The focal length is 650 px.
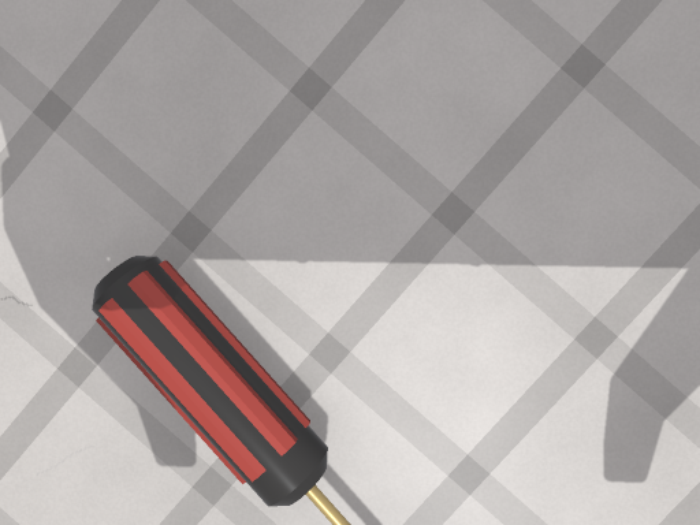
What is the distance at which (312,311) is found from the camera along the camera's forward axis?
0.505ft

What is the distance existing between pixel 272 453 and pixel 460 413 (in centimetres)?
4.5

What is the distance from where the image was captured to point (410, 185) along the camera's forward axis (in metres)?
0.151

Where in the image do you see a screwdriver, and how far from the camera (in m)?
(213, 382), 0.138 m

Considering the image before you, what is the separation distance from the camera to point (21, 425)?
6.31 inches

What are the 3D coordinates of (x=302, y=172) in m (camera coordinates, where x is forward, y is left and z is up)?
(0.152, 0.011, 0.021)

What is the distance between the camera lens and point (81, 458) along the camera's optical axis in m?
0.160

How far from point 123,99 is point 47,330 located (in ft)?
0.193

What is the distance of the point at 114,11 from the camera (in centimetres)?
15.2

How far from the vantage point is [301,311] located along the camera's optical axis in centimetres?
15.4

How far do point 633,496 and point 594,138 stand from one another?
0.084 meters

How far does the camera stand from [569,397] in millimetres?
152

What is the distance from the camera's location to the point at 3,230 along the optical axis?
157 millimetres

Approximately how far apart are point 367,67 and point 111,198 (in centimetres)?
6.8

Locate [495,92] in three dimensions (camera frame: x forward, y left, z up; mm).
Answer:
(148, -33, 39)
